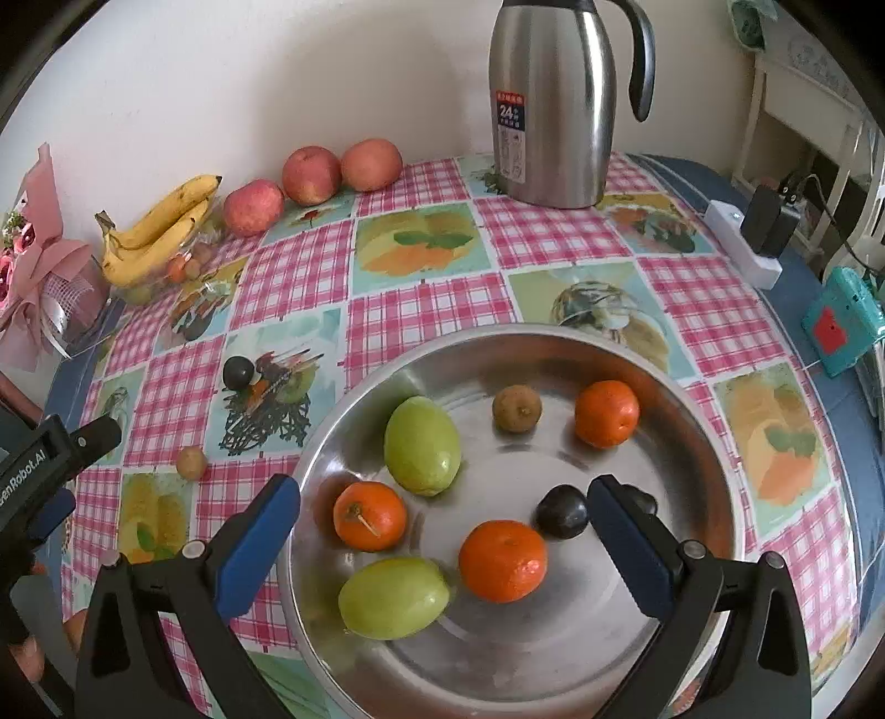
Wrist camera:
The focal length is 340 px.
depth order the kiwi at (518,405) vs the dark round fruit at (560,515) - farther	The kiwi.
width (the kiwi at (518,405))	0.03 meters.
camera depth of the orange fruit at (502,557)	0.13 meters.
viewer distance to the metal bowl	0.12 meters.
